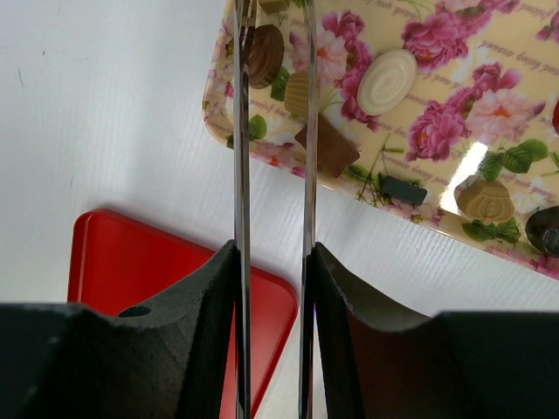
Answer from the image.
Looking at pixel (346, 399) and pixel (420, 262), the camera sits closer to pixel (346, 399).
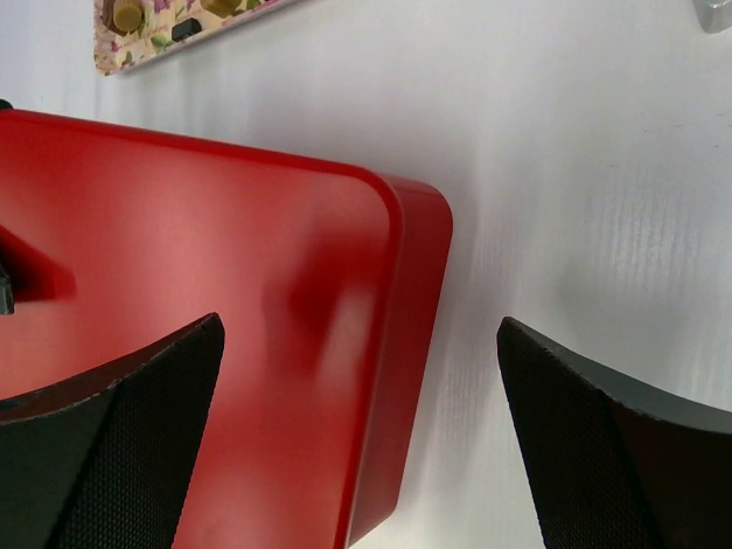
Looking at pixel (209, 106) and pixel (88, 143), the camera sits closer to pixel (88, 143).
